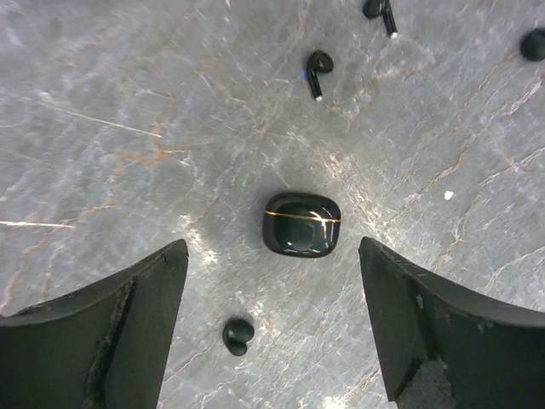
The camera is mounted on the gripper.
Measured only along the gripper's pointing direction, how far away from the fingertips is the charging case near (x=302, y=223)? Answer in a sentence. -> Depth-wise, along the approach, the charging case near (x=302, y=223) lies in front of the fingers by 5 cm.
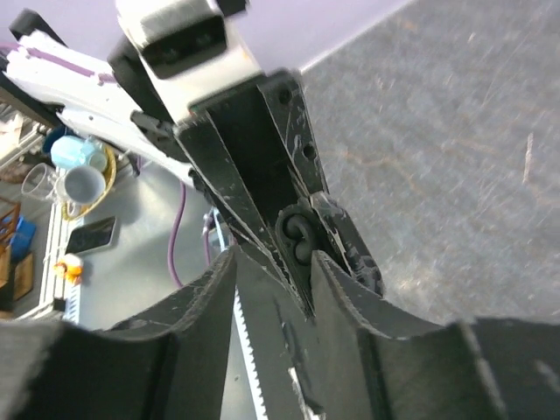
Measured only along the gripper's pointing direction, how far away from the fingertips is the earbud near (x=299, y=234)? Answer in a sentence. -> Depth-wise, along the approach, the earbud near (x=299, y=234) lies in front of the fingers by 3 cm.
